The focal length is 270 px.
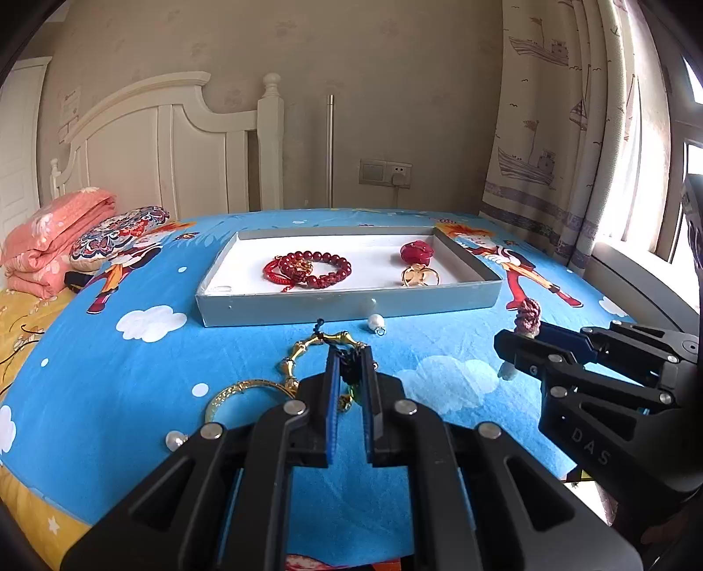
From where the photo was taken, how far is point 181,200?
85.4 centimetres

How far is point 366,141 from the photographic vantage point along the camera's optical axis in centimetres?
80.1

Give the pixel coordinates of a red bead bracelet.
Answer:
(325, 268)

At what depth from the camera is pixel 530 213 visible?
1.811 ft

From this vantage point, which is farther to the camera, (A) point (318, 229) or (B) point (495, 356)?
(A) point (318, 229)

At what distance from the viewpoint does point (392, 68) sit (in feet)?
2.196

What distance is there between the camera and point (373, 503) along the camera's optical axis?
0.103 metres

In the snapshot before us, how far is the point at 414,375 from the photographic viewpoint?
183mm

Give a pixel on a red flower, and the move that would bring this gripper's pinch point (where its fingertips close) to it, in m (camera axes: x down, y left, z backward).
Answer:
(416, 253), offset (-0.078, -0.080, -0.189)

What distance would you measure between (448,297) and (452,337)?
0.040 m

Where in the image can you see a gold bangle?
(239, 387)

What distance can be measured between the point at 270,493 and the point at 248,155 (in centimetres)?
96.7

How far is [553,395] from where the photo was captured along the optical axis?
0.073 m

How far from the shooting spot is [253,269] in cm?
30.6

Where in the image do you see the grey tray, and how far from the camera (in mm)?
[308,305], 220 mm

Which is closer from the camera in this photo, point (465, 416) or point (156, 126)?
point (465, 416)

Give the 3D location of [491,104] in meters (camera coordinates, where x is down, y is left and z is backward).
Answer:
(-0.653, -0.498, -0.699)

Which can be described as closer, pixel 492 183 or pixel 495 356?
pixel 495 356

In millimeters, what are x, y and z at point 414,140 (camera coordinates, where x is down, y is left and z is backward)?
(-497, -212, -792)

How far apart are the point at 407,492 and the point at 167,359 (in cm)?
19.5

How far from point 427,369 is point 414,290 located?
0.233ft

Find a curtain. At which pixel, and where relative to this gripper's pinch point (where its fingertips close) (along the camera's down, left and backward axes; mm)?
(549,132), offset (-426, -498, -323)
